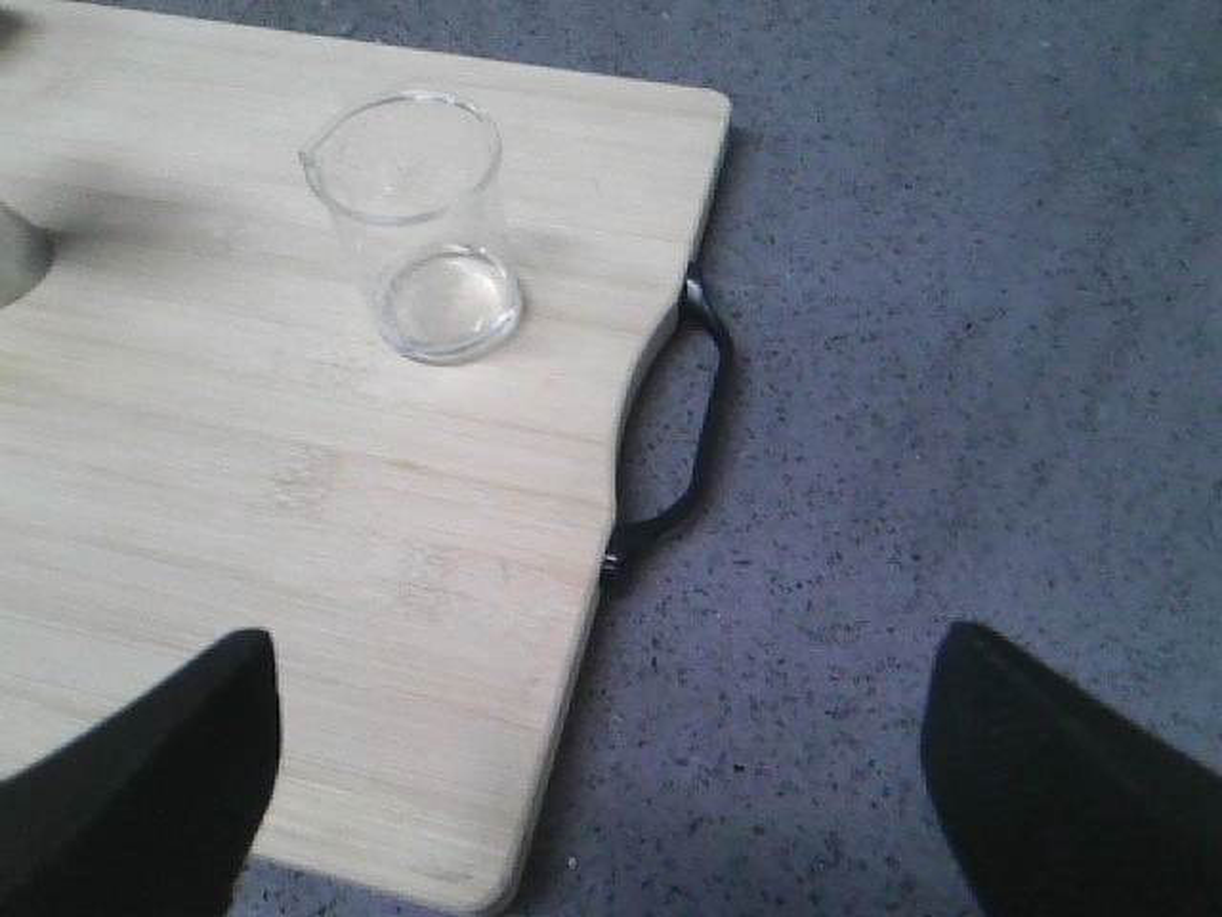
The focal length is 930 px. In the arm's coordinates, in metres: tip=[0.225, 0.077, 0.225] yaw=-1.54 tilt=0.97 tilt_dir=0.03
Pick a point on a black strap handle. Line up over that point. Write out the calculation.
Black strap handle: at (631, 539)
Spot straight below the gripper: (630, 872)
Error right in the image: about 0.003 m
Error up in the image: about 0.076 m
Image right, in the arm's axes = (cos(yaw), sin(yaw)) = (cos(-1.54), sin(-1.54)) = (0.031, -1.000)
Image up, in the arm's axes = (-sin(yaw), cos(yaw)) = (1.000, 0.031)
Move = error right * image right + error up * image up = 0.003 * (0.031, -1.000) + 0.076 * (1.000, 0.031) = (0.076, -0.001) m
New position = tip + move = (0.225, 0.077) + (0.076, -0.001) = (0.301, 0.076) m
Distance to move = sqrt(0.076^2 + (-0.001)^2) = 0.076 m
Already lined up (within 0.02 m)? 0.076 >= 0.02, so no
